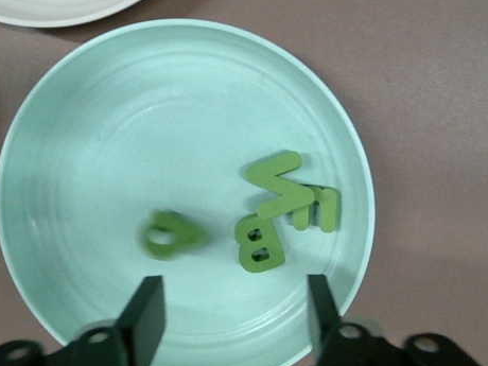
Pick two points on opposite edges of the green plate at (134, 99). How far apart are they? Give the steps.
Real span ≈ 19.8 cm
Opposite edges: (15, 115), (356, 292)
Apparent span = √((356 − 15)² + (292 − 115)²) = 384 px
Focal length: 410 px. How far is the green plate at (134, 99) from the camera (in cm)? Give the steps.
Distance from the camera = focal length × real span / apparent span = 410 × 19.8 / 384 = 21.1 cm
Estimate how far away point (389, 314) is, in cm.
24.0
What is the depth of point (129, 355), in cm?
11.8
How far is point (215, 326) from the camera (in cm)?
23.7
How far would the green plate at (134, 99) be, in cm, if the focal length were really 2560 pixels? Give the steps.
Distance from the camera = focal length × real span / apparent span = 2560 × 19.8 / 384 = 132.0 cm
